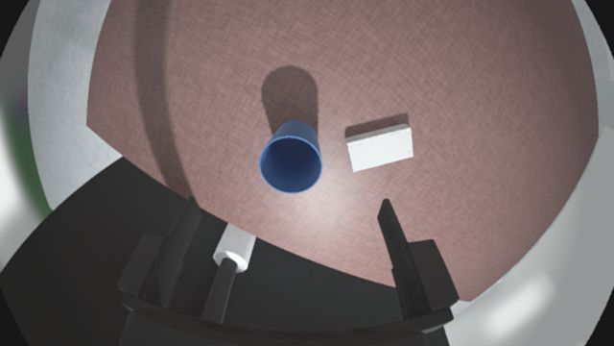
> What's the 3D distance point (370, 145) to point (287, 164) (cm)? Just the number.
13.1
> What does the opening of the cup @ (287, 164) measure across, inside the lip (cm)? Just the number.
7.2
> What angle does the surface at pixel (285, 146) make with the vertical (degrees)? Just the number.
90
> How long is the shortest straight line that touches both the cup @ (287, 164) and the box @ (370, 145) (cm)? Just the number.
4.1
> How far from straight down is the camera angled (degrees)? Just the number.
28
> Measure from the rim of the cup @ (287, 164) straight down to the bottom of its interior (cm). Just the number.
8.9
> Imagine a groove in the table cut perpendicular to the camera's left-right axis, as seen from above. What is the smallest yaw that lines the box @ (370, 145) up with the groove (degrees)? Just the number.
70
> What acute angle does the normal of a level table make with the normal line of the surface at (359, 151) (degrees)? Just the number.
0
